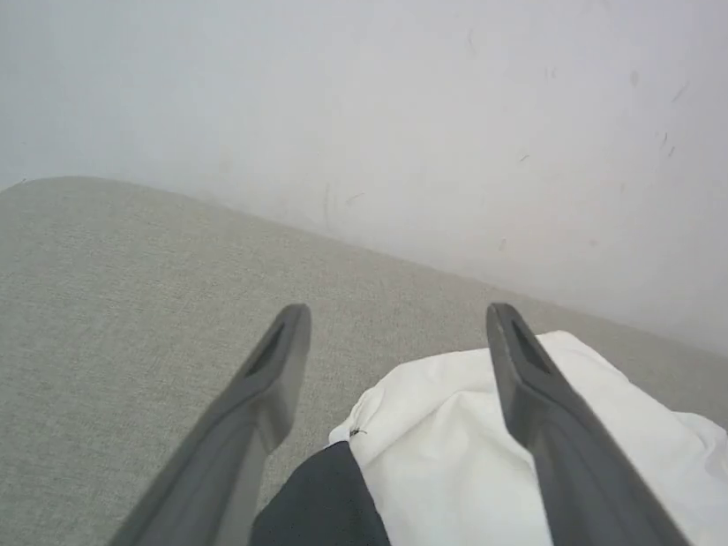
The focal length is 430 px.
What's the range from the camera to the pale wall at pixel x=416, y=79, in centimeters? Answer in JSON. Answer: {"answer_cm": 49.9}
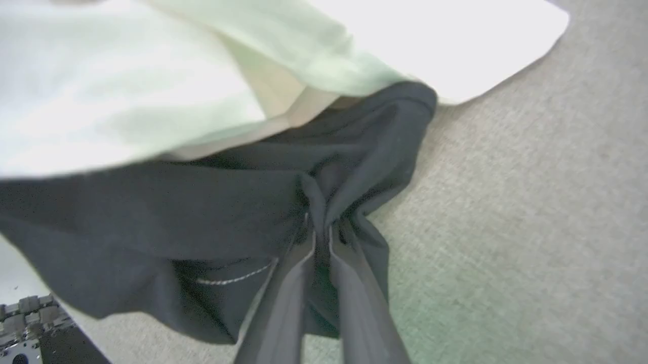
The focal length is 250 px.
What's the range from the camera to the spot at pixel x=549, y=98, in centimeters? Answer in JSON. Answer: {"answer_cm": 11.8}
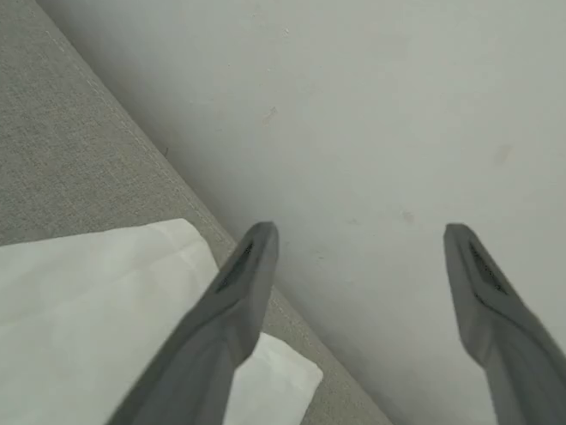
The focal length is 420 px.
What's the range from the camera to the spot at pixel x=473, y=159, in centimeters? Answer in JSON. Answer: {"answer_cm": 21.9}
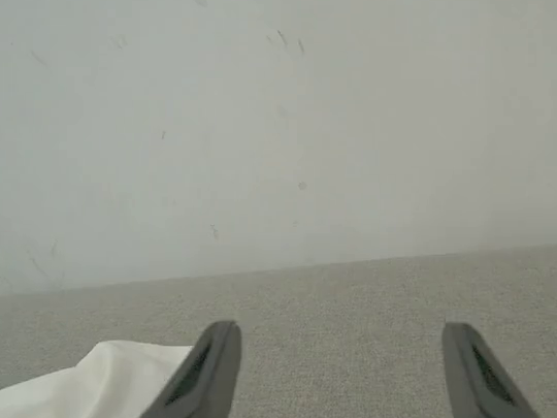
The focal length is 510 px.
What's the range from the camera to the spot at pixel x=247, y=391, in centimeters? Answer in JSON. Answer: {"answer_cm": 31.0}
